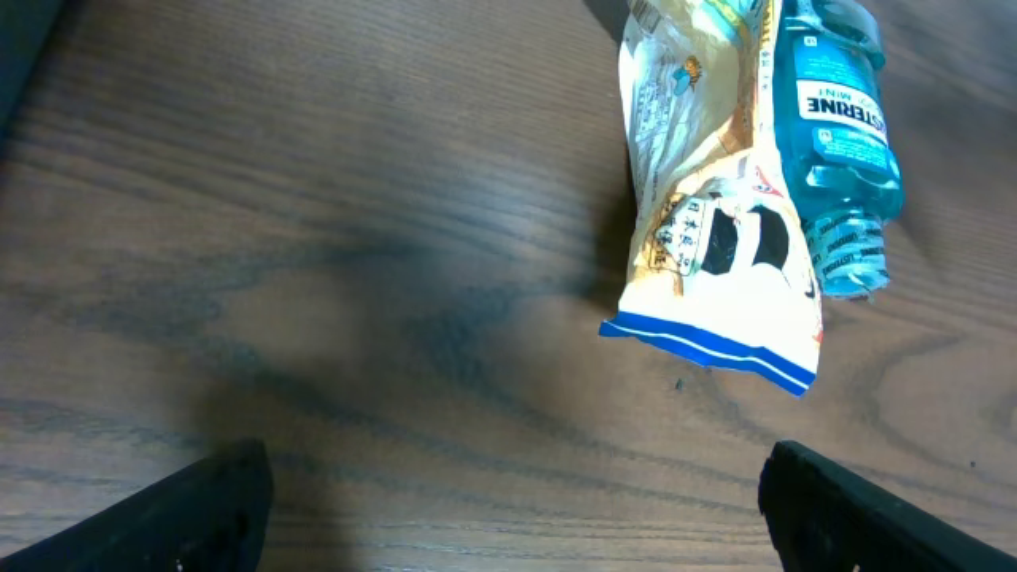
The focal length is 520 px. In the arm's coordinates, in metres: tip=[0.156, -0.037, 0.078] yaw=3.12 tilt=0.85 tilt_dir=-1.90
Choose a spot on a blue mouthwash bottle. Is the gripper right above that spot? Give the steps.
Blue mouthwash bottle: pixel (842, 172)
Where the gripper would land: (422, 469)
Gap right in the image ≈ 0.183 m
Gap up in the image ≈ 0.133 m
Image right, in the arm's axes = (cos(yaw), sin(yaw)) = (cos(3.12), sin(3.12)) = (-1.000, 0.022)
Image up, in the arm's axes = (-sin(yaw), cos(yaw)) = (-0.022, -1.000)
Move = gap right × image right + gap up × image up = 0.183 × (-1.000, 0.022) + 0.133 × (-0.022, -1.000) = (-0.186, -0.129) m
Target = tip + move = (0.156, -0.037) + (-0.186, -0.129) = (-0.030, -0.166) m
Length of the move = √((-0.186)² + (-0.129)²) = 0.226 m
Lined up (within 0.02 m)? 0.226 ≥ 0.02, so no
